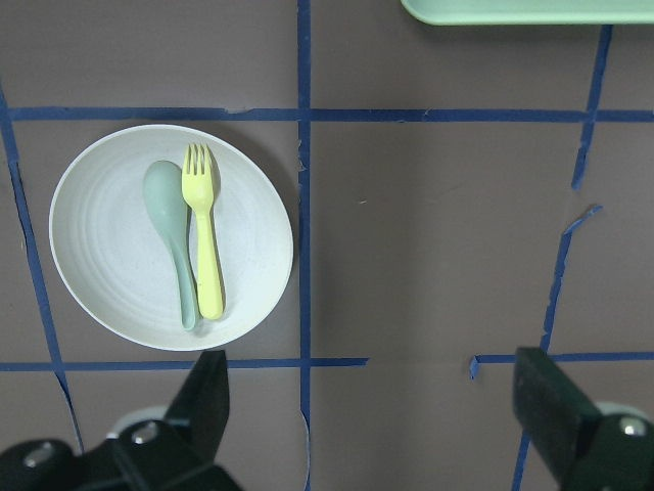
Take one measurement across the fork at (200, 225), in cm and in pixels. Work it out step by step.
Physical size ≈ 15.5 cm
Edges: (194, 144), (208, 318)
Size in the image = √((208 − 194)² + (318 − 144)²) = 175 px
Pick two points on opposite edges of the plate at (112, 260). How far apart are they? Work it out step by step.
Physical size ≈ 19.9 cm
Edges: (49, 237), (291, 237)
Size in the image = 291 − 49 = 242 px
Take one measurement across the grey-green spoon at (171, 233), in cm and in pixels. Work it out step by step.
Physical size ≈ 15.1 cm
Edges: (157, 161), (191, 328)
Size in the image = √((191 − 157)² + (328 − 161)²) = 170 px
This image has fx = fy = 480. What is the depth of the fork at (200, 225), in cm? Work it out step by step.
Distance = focal length × physical size / size in the image = 480 × 15.5 / 175 = 42.5 cm
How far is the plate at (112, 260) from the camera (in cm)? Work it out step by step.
Distance = focal length × physical size / size in the image = 480 × 19.9 / 242 = 39.5 cm
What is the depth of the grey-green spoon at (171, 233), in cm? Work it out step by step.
Distance = focal length × physical size / size in the image = 480 × 15.1 / 170 = 42.6 cm
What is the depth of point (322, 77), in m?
0.38
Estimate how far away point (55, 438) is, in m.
0.49
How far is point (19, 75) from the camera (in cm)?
37.1
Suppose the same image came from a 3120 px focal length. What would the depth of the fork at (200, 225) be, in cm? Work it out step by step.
Distance = focal length × physical size / size in the image = 3120 × 15.5 / 175 = 276.3 cm
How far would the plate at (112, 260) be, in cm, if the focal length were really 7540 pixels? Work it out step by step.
Distance = focal length × physical size / size in the image = 7540 × 19.9 / 242 = 620.0 cm
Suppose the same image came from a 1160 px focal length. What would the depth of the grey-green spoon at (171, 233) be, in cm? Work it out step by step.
Distance = focal length × physical size / size in the image = 1160 × 15.1 / 170 = 103.0 cm
